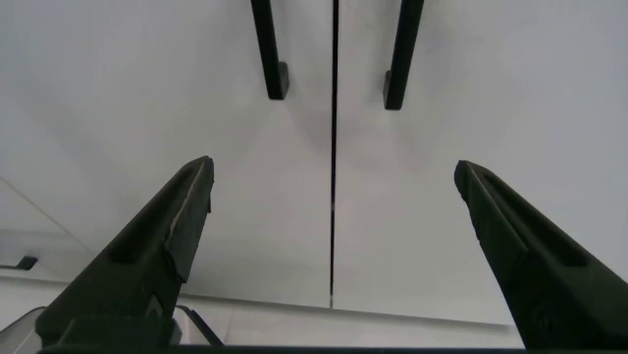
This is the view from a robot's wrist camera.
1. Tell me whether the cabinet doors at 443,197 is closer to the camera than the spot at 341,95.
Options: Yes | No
No
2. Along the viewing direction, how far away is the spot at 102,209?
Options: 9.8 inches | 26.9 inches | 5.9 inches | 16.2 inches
16.2 inches
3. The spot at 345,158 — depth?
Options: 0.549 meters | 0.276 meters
0.276 meters
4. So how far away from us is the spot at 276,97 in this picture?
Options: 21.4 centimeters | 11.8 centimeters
21.4 centimeters
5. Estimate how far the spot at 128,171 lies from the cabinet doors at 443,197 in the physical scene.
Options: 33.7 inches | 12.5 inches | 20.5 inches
12.5 inches
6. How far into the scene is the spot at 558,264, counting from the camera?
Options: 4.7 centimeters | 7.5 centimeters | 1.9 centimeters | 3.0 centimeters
7.5 centimeters
